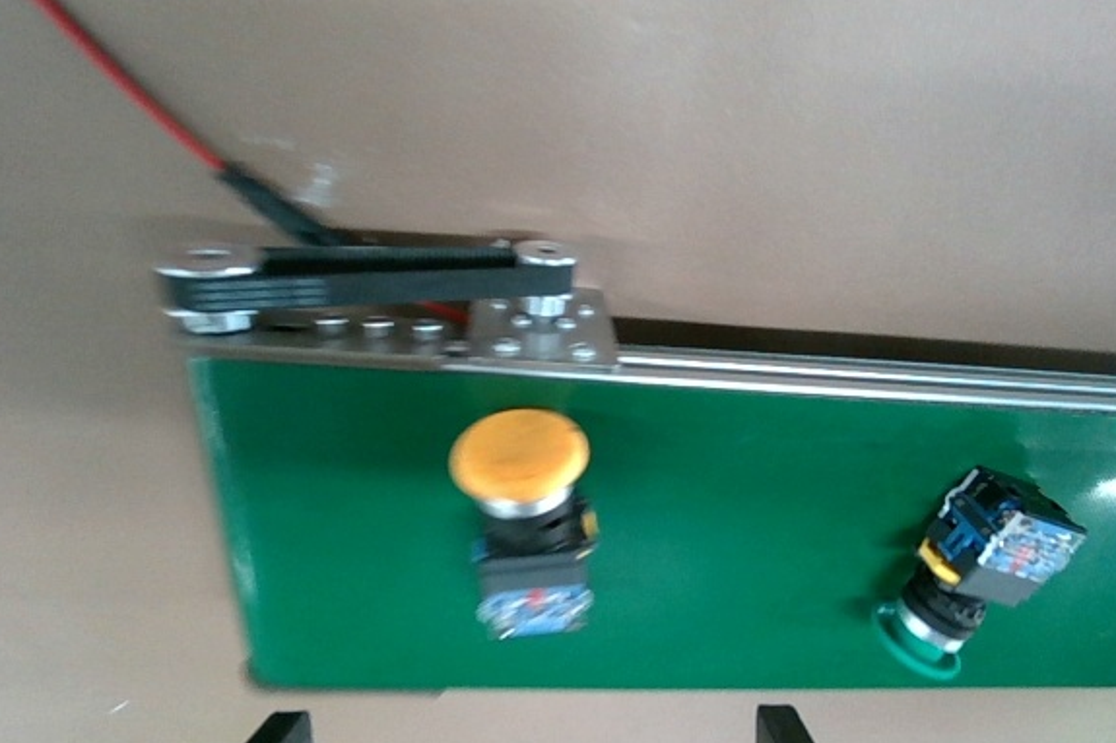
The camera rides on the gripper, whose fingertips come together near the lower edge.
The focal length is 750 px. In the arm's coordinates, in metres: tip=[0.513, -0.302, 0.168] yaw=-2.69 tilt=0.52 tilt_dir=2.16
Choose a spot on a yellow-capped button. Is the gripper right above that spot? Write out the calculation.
Yellow-capped button: at (526, 522)
Going straight down, the gripper lands at: (528, 490)
Offset right in the image ≈ -0.002 m
Offset up in the image ≈ -0.017 m
Image right, in the arm's axes = (cos(yaw), sin(yaw)) = (cos(-2.69), sin(-2.69)) = (-0.900, -0.436)
Image up, in the arm's axes = (-sin(yaw), cos(yaw)) = (0.436, -0.900)
Move = offset right × image right + offset up × image up = -0.002 × (-0.900, -0.436) + (-0.017) × (0.436, -0.900) = (-0.006, 0.016) m
Goal = tip + move = (0.513, -0.302) + (-0.006, 0.016) = (0.507, -0.286) m
Distance to move = √((-0.006)² + 0.016²) = 0.017 m
Lined up (within 0.02 m)? 0.017 < 0.02, so yes
